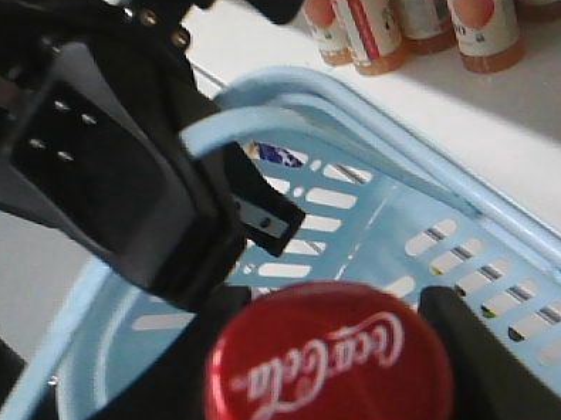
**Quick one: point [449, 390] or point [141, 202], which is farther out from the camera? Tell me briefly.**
Point [141, 202].

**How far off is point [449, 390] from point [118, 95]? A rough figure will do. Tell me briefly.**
roughly 13 centimeters

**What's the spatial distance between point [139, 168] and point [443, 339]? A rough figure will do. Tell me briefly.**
Approximately 11 centimeters.

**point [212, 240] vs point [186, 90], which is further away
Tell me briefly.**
Point [186, 90] is deeper.

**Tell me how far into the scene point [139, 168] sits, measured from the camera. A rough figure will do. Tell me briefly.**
18 centimeters or so.

